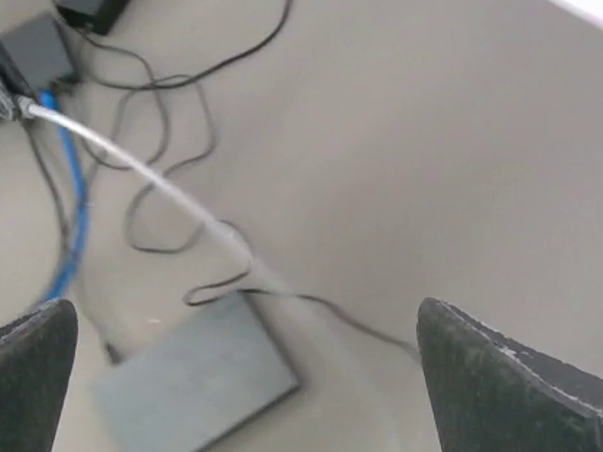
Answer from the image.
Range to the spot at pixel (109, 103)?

616 millimetres.

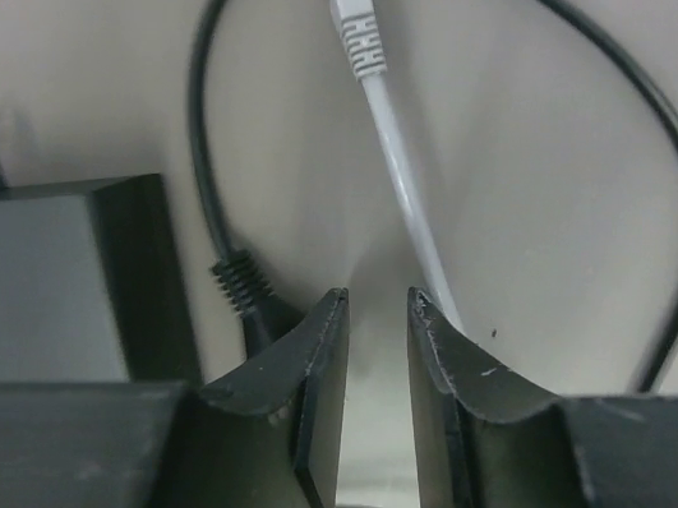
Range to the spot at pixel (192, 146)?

149 millimetres.

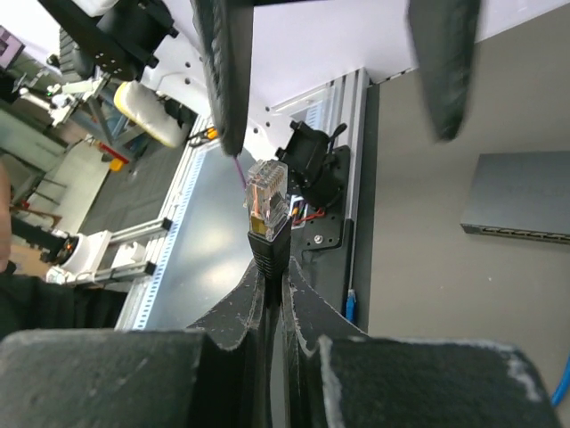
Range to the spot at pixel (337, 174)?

594 millimetres.

